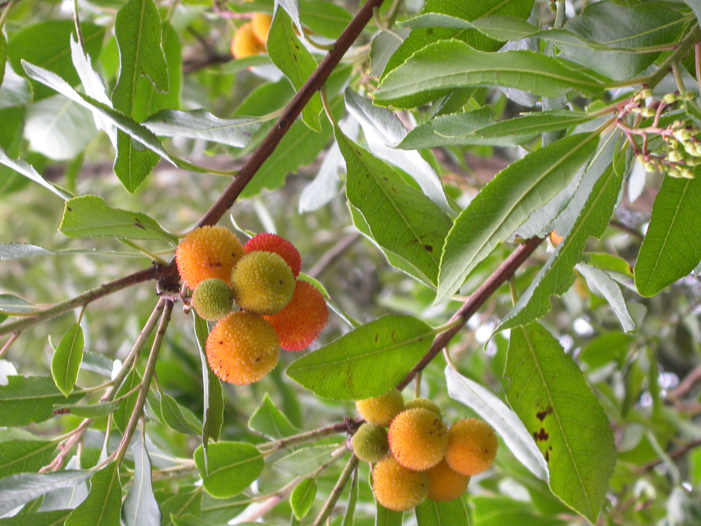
| the yellow fruit at (242, 348) z distance from camera | 27.4 cm |
| the brown branch at (475, 303) z distance from camera | 32.0 cm |
| the red ripening fruit at (300, 318) z distance from camera | 29.2 cm |
| the cluster of fruit at (254, 298) z distance from camera | 27.2 cm |
